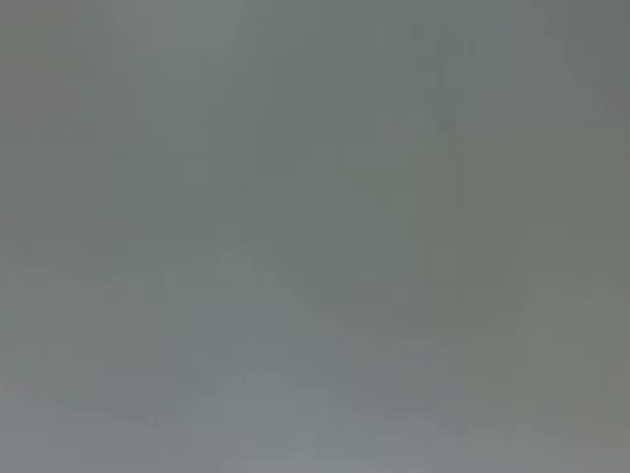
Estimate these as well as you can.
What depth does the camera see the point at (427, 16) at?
23.2cm

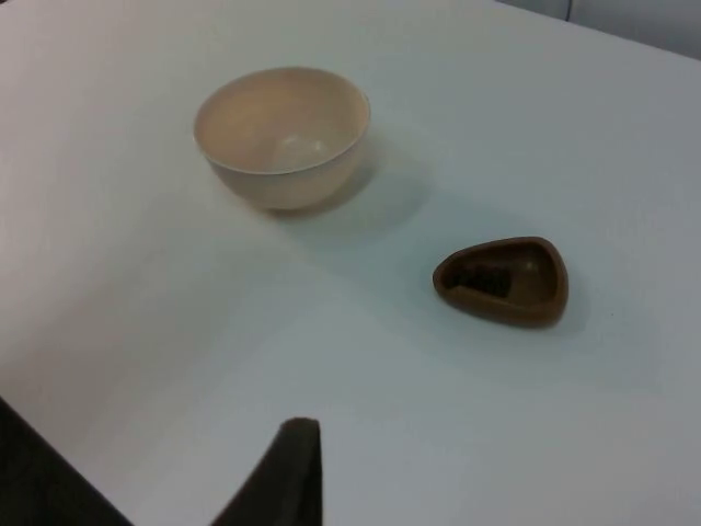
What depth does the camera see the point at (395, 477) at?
40.9cm

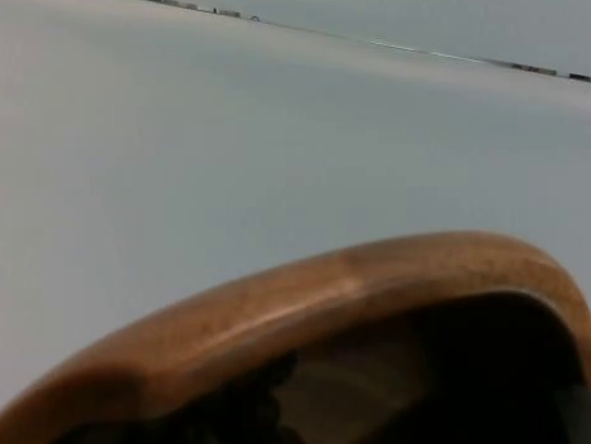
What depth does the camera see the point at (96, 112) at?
51.7cm

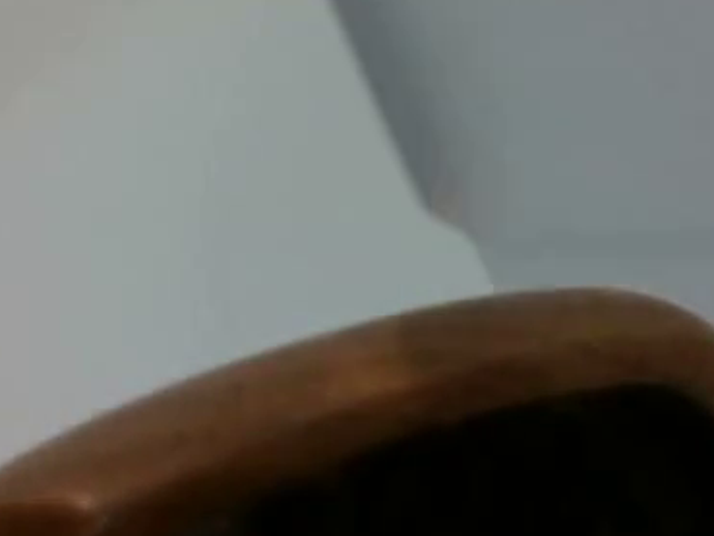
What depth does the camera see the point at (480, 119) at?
60.2cm

